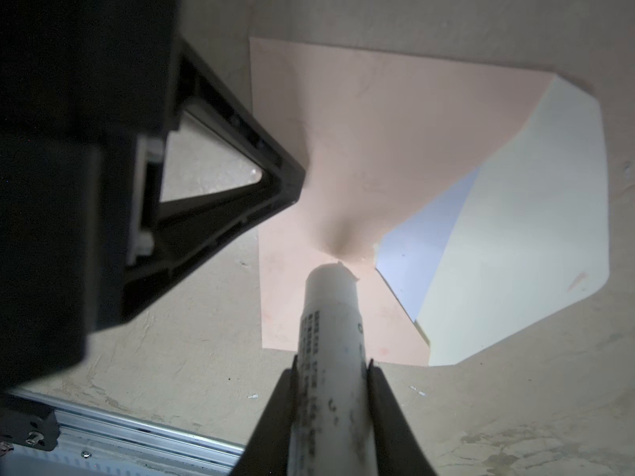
How far off is the spot at <438, 385> from whoever took this picture?
around 0.187 meters
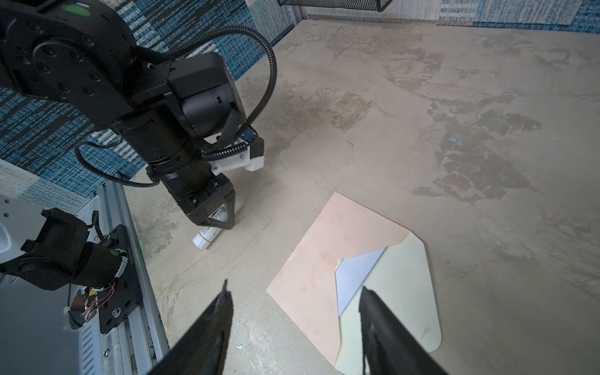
How far off is the spot at <139, 120> from whoever took this picture?
around 0.193 meters
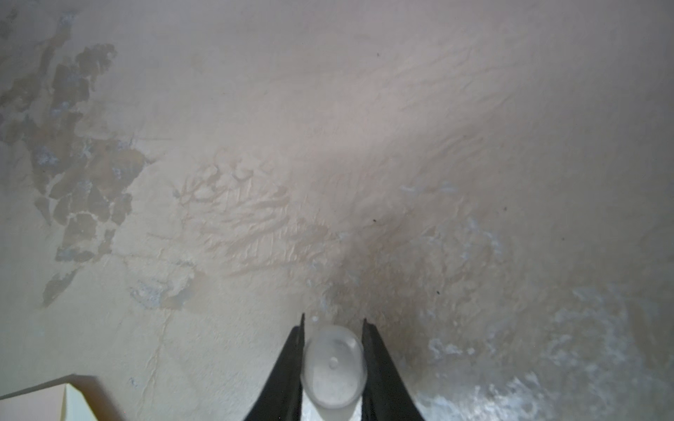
How far off is the spot at <256, 246> from whoever took this picture?
around 0.129 meters
